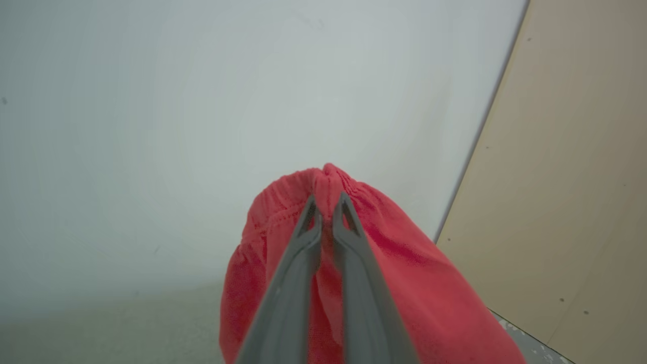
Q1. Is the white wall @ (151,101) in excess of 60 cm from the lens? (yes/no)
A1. no

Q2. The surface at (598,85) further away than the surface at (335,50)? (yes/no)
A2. yes

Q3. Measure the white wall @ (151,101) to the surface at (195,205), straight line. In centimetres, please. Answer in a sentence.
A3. distance from the white wall @ (151,101) to the surface at (195,205) is roughly 21 cm

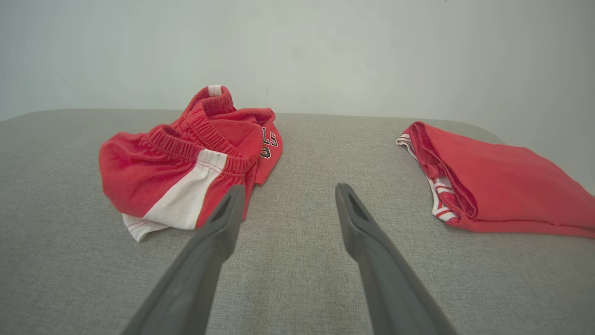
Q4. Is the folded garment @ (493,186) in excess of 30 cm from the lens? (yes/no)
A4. no

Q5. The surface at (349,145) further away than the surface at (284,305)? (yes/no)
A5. yes

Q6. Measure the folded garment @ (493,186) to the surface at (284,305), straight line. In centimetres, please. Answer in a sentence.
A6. distance from the folded garment @ (493,186) to the surface at (284,305) is roughly 23 cm

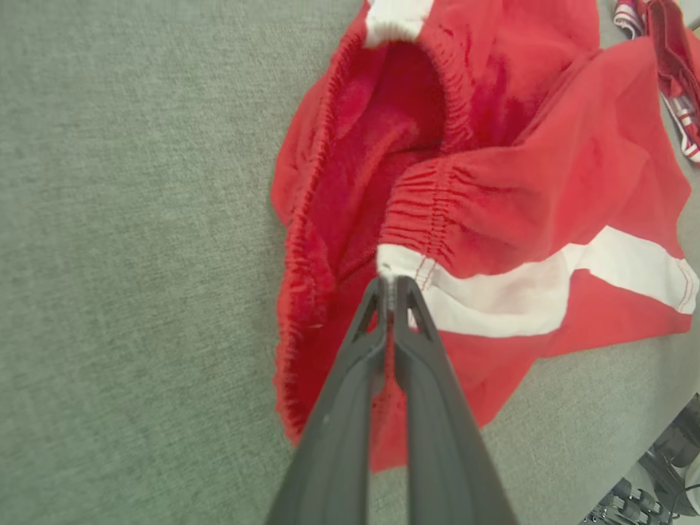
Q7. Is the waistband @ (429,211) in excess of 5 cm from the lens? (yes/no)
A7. yes

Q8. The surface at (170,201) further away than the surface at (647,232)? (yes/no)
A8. no

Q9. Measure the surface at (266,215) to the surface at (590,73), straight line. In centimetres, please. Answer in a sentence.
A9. distance from the surface at (266,215) to the surface at (590,73) is roughly 16 cm

